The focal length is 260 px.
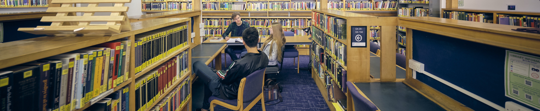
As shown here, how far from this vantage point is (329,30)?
2957mm

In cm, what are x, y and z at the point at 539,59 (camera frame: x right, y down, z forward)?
(103, 1, 100)

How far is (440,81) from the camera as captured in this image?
1.61 m

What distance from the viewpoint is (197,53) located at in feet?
10.7

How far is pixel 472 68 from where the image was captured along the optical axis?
4.48 ft

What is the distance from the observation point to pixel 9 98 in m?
0.73

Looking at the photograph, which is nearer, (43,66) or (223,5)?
(43,66)

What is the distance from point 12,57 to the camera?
0.72 meters

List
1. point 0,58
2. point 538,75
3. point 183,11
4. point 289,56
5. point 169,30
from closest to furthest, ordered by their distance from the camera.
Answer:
point 0,58 → point 538,75 → point 169,30 → point 183,11 → point 289,56

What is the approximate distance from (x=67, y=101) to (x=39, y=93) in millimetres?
127

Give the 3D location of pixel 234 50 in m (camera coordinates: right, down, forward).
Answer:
(-0.63, -0.09, 4.62)

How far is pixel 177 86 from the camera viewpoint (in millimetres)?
2021

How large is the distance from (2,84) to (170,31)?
1.14 m

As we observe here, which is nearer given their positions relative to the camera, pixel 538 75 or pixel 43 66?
pixel 43 66

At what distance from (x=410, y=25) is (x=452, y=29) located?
18.6 inches

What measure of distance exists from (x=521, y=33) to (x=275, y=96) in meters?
2.42

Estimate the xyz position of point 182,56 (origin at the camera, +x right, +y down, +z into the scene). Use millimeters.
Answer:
(-676, 5, 2039)

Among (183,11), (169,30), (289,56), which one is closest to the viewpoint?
(169,30)

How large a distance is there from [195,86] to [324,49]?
1746mm

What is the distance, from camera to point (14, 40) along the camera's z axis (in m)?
2.99

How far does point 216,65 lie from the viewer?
4551 mm

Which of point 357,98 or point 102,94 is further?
point 357,98

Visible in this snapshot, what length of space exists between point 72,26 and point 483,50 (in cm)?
187
